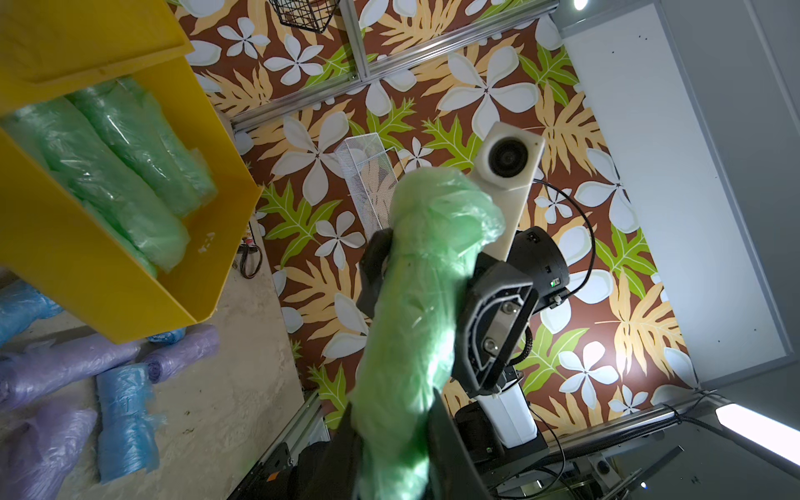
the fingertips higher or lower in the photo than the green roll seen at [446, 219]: lower
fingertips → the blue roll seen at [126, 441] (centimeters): 35.1
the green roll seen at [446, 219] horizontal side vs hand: right
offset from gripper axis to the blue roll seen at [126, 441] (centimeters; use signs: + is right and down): [-26.9, 20.0]
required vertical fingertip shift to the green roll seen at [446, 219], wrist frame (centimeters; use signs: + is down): -4.9
